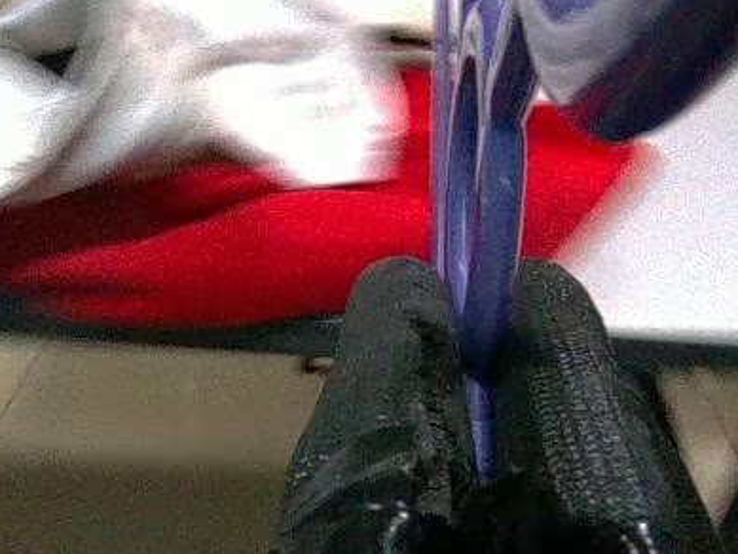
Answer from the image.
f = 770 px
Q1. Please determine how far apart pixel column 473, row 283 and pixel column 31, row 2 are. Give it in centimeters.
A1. Approximately 24.9 cm.

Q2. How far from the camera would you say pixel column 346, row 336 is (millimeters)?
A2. Approximately 75 mm.

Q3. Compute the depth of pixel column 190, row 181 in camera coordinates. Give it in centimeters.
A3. Approximately 25.3 cm.

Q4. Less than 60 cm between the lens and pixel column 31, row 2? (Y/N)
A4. Y.

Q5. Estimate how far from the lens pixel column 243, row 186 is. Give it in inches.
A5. Approximately 10.0 in.

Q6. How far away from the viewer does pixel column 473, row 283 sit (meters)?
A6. Approximately 0.078 m.

